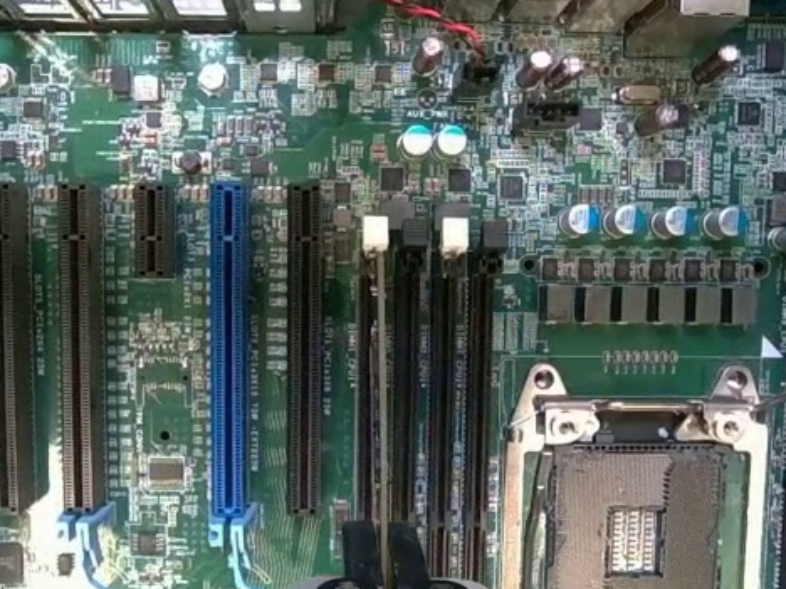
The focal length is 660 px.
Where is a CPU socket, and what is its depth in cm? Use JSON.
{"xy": [650, 516], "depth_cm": 18.9}
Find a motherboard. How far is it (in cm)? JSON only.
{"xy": [182, 435], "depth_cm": 18.8}
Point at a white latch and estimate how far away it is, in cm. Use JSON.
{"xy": [377, 232], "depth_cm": 16.6}
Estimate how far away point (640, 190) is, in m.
0.185
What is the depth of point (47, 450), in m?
0.187
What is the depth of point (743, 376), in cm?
18.8
